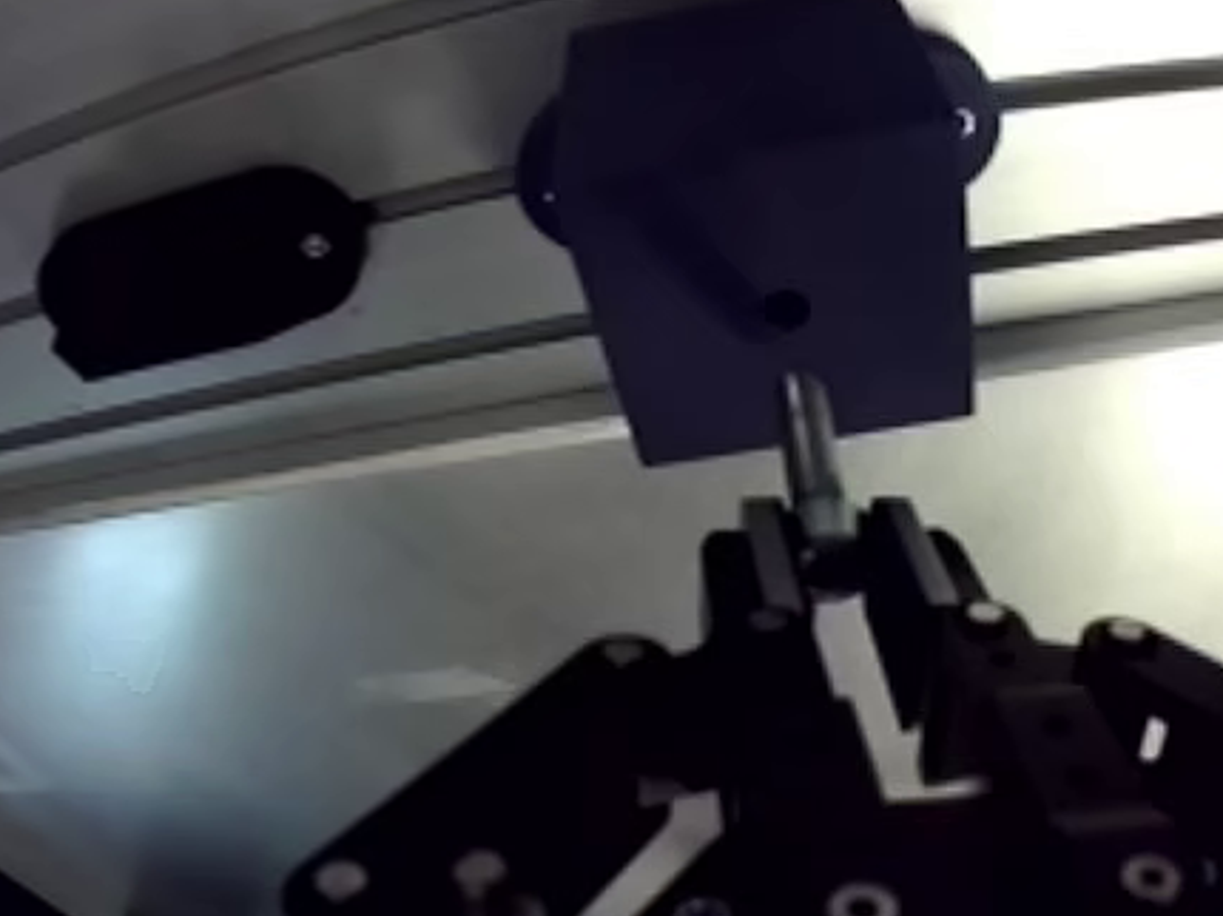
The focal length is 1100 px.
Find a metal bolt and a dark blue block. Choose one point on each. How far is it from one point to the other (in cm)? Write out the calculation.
Metal bolt: at (809, 450), depth ≈ 18.8 cm
Dark blue block: at (766, 211), depth ≈ 19.6 cm
Difference in the image plane ≈ 4.4 cm
Depth difference = 19.6 − 18.8 = 0.8 cm
Distance = √(difference in the image plane² + depth difference²) = √(4.4² + 0.8²) = 4.5 cm
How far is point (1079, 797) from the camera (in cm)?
9.4
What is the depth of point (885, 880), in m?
0.08
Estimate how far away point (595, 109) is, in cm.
21.0
